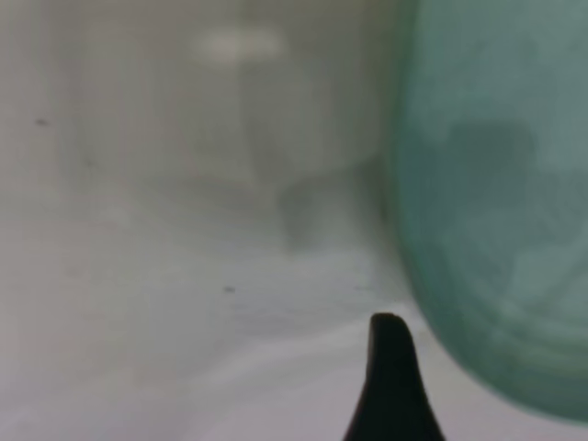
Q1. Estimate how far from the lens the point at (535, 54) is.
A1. 0.130 meters

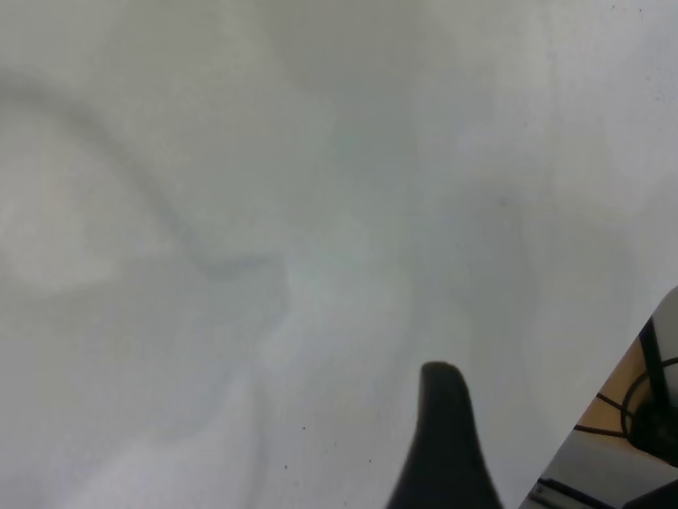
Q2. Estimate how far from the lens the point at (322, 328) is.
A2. 0.226 meters

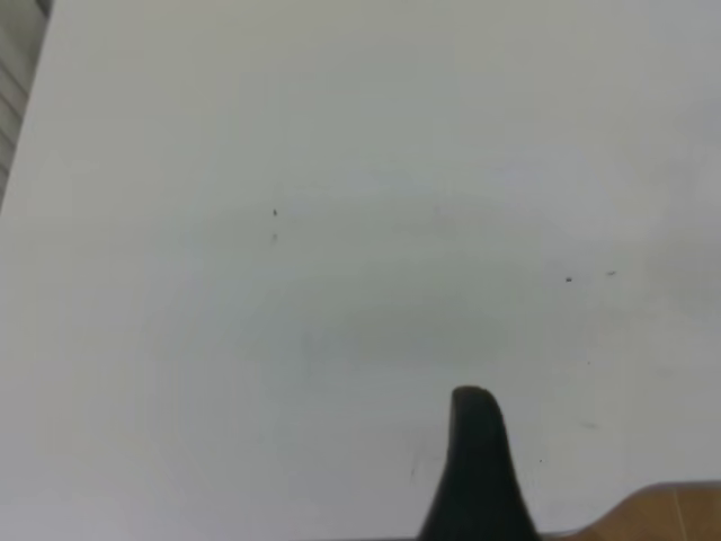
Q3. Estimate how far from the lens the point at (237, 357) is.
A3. 0.458 meters

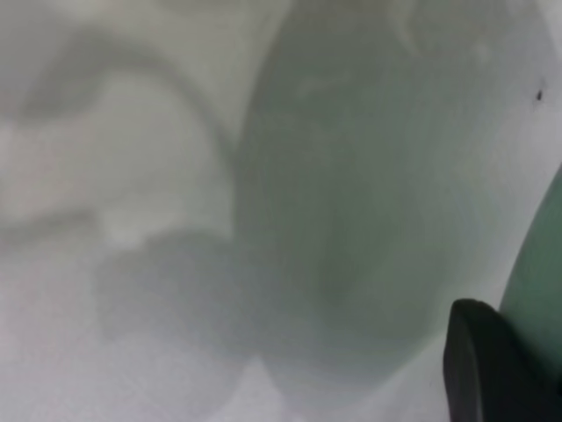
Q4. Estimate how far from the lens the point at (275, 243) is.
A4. 0.162 meters

